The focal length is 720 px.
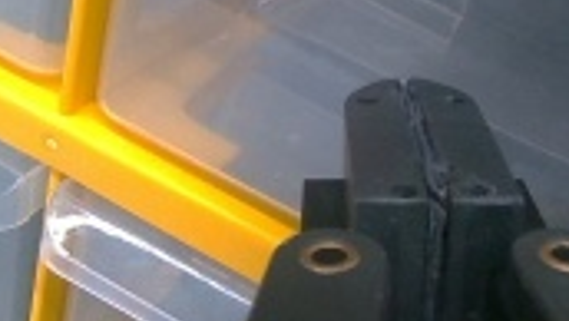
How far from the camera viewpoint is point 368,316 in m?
0.065

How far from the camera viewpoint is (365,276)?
0.227ft

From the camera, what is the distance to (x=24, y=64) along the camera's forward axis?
0.441 ft

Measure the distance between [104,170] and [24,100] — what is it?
0.064 feet

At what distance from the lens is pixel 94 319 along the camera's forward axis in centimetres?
16.4

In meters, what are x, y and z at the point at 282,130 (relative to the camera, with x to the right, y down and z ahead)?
(0.000, -0.004, 0.104)

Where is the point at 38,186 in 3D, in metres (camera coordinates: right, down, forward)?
(-0.046, 0.005, 0.141)

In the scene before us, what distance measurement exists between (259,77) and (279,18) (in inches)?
0.40

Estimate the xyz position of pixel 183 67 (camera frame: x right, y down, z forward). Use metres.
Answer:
(-0.016, -0.015, 0.119)

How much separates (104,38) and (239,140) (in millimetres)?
29

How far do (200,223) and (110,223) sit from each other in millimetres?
19

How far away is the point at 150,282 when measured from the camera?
5.33 inches

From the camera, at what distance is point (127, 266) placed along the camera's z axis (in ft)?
0.447

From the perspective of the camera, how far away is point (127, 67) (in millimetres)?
124

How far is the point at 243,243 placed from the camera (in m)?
0.126

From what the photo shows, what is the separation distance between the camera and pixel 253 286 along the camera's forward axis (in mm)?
130
